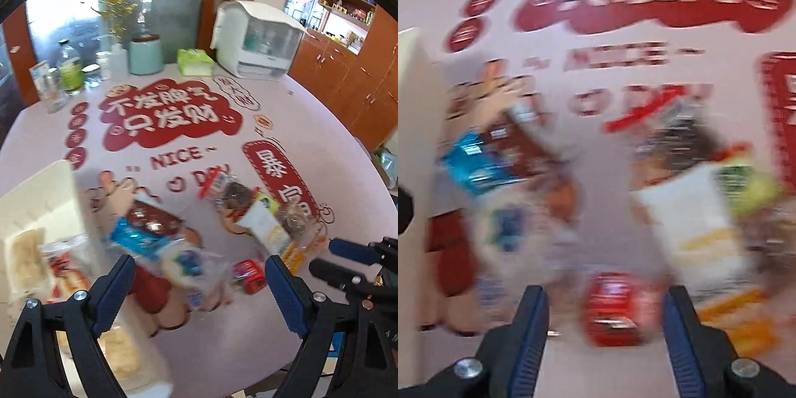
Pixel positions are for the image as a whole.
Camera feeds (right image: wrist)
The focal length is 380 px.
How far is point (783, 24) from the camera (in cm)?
32.4
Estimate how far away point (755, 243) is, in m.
0.221
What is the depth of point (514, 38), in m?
0.387
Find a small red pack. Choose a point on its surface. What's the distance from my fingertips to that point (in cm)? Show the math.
Where the fingertips would meet: pixel (608, 302), depth ~ 12.9 cm
Small red pack: pixel (619, 309), depth ~ 20.8 cm
Forward = object depth - fingertip depth = 20.8 - 12.9 = 7.9 cm
Right of the fingertips ~ 0.7 cm
Down from the fingertips ~ 2.7 cm
Straight-line distance = sqrt(forward**2 + right**2 + down**2) = sqrt(7.9**2 + 0.7**2 + 2.7**2) = 8.4 cm
